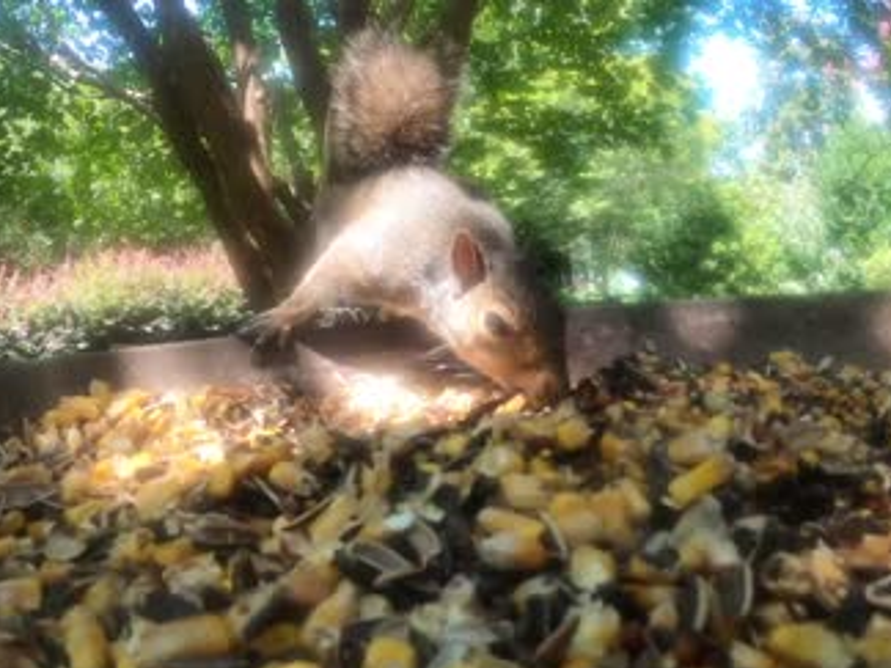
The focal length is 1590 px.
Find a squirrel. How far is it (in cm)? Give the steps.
Pixel: (419, 229)
Opposite edges: (334, 70), (540, 402)
Apparent size = √((540 − 334)² + (402 − 70)²) = 391 px
Actual size ≈ 18.0 cm
Distance from the camera = focal length × actual size / apparent size = 1590 × 18.0 / 391 = 73.2 cm
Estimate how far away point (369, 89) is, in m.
0.800
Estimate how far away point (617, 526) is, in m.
0.376
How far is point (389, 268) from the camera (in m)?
0.732
